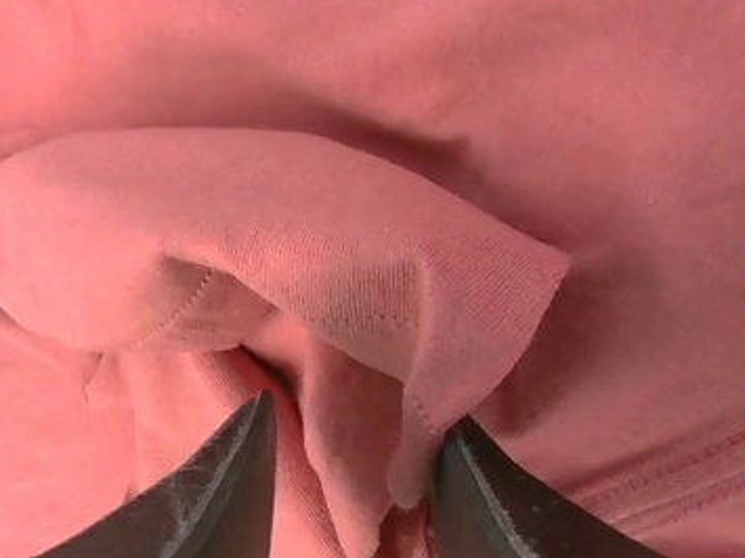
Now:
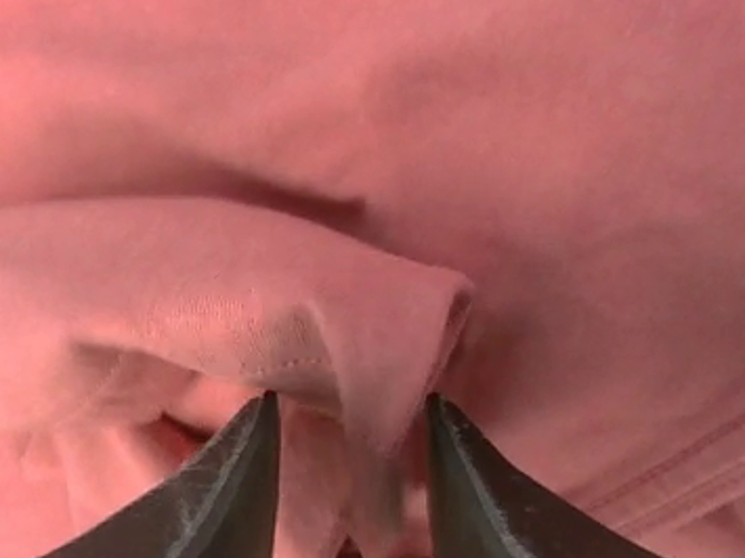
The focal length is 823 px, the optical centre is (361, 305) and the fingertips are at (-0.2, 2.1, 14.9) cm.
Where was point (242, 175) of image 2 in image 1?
[341, 111]
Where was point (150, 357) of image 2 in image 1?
[238, 284]
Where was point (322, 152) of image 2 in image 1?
[427, 89]
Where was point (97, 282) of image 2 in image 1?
[191, 206]
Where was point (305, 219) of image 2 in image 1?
[405, 166]
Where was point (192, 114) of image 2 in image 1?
[293, 46]
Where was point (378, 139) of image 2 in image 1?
[488, 78]
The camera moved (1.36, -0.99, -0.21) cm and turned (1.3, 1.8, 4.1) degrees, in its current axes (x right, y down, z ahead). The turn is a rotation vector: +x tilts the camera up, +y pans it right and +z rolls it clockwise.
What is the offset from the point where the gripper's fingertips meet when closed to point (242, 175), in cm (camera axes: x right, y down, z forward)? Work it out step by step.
Match in image 1: (341, 111)
Lens distortion: small
Corrected for the turn = (341, 111) rotated by (-1.3, -1.8, -4.1) degrees = (302, 133)
Shift in x = 302 − 242 = 60 px
Pixels from centre = 302 − 361 = -59 px
Depth = (focal length × move right − pixels from centre × move ahead) / shift = (823 × 1.36 − (-59) × (-0.21)) / 60 = (1119.28 − 12.39) / 60 = 1106.89 / 60 = 18.4 cm
Right of the camera = (x − centre x) × depth / focal length = (242 − 361) × 18.4 / 823 = -2.7 cm
Down from the camera = (y − centre y) × depth / focal length = (175 − 305) × 18.4 / 823 = -2.9 cm
From the fingertips = (right, down, depth) − fingertips = (-2.7, -2.9, 18.4) − (-0.2, 2.1, 14.9) = (-2.5, -5.0, 3.5) cm
Would the fingertips close on that exact spot? no
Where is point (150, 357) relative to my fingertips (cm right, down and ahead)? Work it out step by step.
Match in image 1: (238, 284)
Lens distortion: small
Corrected for the turn = (238, 284) rotated by (-1.3, -1.8, -4.1) degrees = (211, 312)
Shift in x = 211 − 150 = 61 px
Pixels from centre = 211 − 361 = -150 px
Depth = (focal length × move right − pixels from centre × move ahead) / shift = (823 × 1.36 − (-150) × (-0.21)) / 61 = (1119.28 − 31.5) / 61 = 1087.78 / 61 = 17.8 cm
Right of the camera = (x − centre x) × depth / focal length = (150 − 361) × 17.8 / 823 = -4.6 cm
Down from the camera = (y − centre y) × depth / focal length = (357 − 305) × 17.8 / 823 = 1.1 cm
From the fingertips = (right, down, depth) − fingertips = (-4.6, 1.1, 17.8) − (-0.2, 2.1, 14.9) = (-4.4, -1.0, 2.9) cm
Would the fingertips close on that exact spot? no
